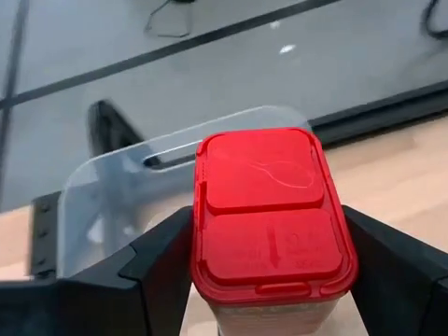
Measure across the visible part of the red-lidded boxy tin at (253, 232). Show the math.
True size ≈ 4.4 cm
Opposite edges: (193, 235), (347, 229)
Size in the image = √((347 - 193)² + (235 - 229)²) = 154 px
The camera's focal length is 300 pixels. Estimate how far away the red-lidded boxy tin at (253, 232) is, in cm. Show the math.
Depth = focal length · true size / size in the image = 300 · 4.4 / 154 = 8.6 cm
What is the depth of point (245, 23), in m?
1.501
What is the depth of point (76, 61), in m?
1.636
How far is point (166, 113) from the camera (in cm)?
135.6
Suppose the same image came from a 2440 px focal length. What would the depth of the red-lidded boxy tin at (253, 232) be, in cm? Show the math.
Depth = focal length · true size / size in the image = 2440 · 4.4 / 154 = 69.7 cm
